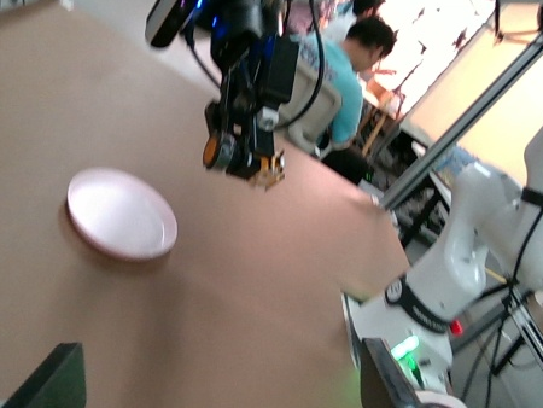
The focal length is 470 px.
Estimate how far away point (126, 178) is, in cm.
83.7
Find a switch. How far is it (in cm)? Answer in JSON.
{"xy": [223, 150], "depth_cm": 48.7}
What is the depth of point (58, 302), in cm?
58.9
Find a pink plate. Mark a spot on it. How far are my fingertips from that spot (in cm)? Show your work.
Where the fingertips would meet: at (225, 348), depth ~ 16.4 cm
Pink plate: at (121, 216), depth ~ 77.0 cm
Forward = object depth - fingertip depth = 77.0 - 16.4 = 60.6 cm
Right of the fingertips ~ -21.0 cm
Down from the fingertips ~ 1.1 cm
Total distance = sqrt(forward**2 + right**2 + down**2) = sqrt(60.6**2 + (-21.0)**2 + 1.1**2) = 64.1 cm
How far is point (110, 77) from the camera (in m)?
1.166
